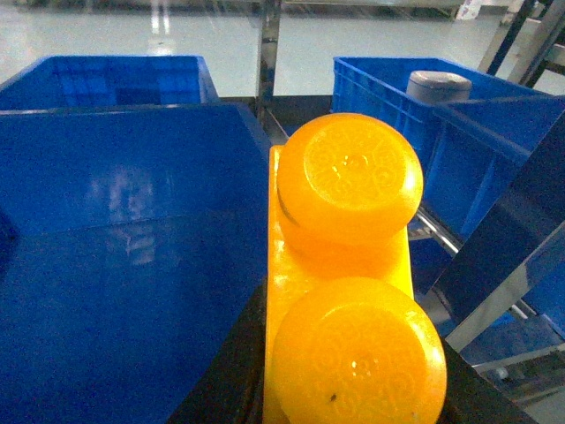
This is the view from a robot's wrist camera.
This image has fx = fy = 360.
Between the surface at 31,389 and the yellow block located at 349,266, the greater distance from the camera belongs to the surface at 31,389.
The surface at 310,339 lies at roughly 6.2cm from the camera.
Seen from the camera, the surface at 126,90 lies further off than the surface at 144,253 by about 34.7cm.
